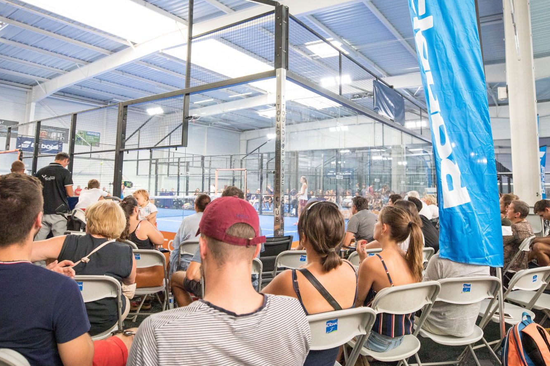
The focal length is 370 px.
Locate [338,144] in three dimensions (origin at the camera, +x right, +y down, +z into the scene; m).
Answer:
(1.64, -1.01, 9.43)

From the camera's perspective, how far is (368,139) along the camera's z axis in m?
9.61

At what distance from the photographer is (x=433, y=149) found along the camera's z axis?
2.62 meters

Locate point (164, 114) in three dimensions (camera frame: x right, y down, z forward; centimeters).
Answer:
(-179, -112, 594)

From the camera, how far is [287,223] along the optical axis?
31.4 feet

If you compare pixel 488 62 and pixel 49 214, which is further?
pixel 488 62

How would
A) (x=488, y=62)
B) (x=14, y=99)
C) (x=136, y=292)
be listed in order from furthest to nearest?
(x=14, y=99)
(x=488, y=62)
(x=136, y=292)

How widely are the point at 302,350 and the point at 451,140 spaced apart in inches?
77.8

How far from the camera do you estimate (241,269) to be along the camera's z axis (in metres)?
1.21

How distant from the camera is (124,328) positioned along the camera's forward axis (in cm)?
363

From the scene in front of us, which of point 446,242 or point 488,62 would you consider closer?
point 446,242

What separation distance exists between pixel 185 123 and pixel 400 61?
829 centimetres

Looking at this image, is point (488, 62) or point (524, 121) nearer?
point (524, 121)

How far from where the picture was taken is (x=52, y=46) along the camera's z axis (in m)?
11.0

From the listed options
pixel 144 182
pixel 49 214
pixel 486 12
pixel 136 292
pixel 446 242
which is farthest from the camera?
pixel 144 182

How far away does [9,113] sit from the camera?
571 inches

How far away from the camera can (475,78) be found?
104 inches

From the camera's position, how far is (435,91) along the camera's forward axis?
262cm

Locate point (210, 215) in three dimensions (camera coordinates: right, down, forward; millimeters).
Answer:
(-215, 103, 1243)

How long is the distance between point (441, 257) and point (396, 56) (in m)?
9.56

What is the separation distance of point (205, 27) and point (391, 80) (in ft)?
21.7

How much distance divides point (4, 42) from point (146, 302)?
1042 centimetres

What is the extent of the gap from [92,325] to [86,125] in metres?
15.1
